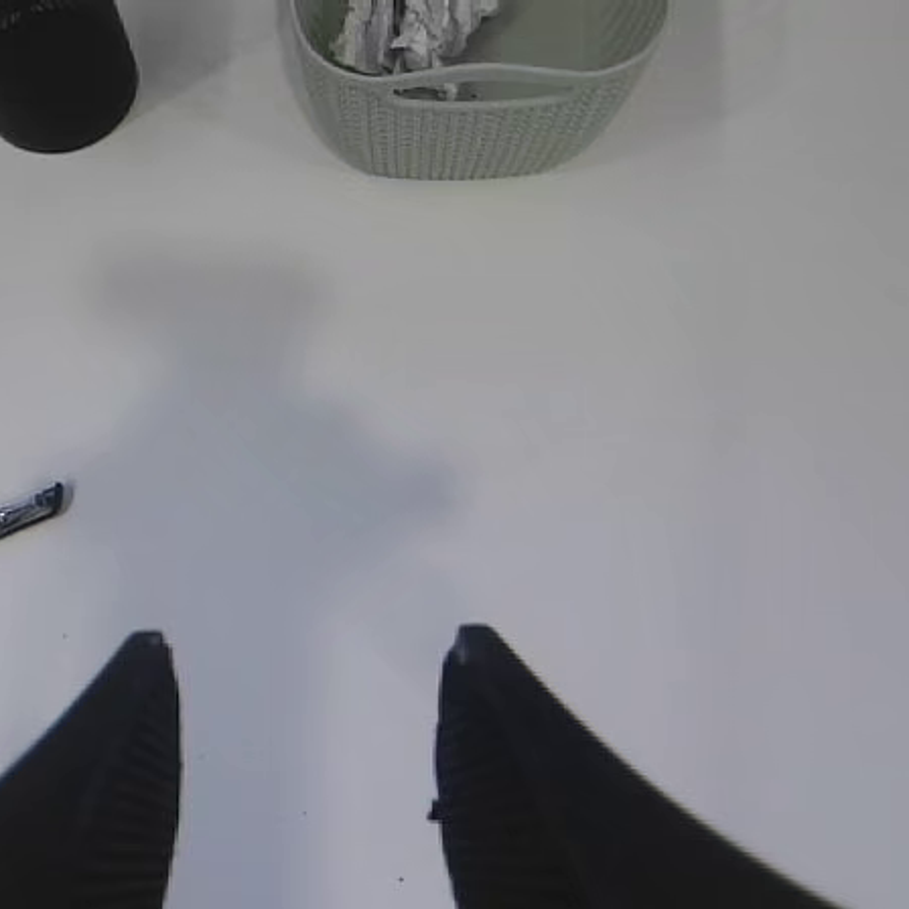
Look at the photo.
<question>Which way is the pen at pixel (11, 518) from the gripper, left or right?</question>
<answer>left</answer>
<question>Work out how much the end effector should move sideways and vertically to point at the basket at pixel (534, 120). Report lengths in inches. Digits only. Use signs: + is right and down.</question>
<answer>[4.0, -1.0]</answer>
<question>Could you estimate how far the basket at pixel (534, 120) is from the camera (inches)? Digits only.</question>
<answer>16.0</answer>
<question>Give the depth of the pen at pixel (11, 518) relative to the camera. Report lengths in inches. Digits only.</question>
<answer>16.9</answer>
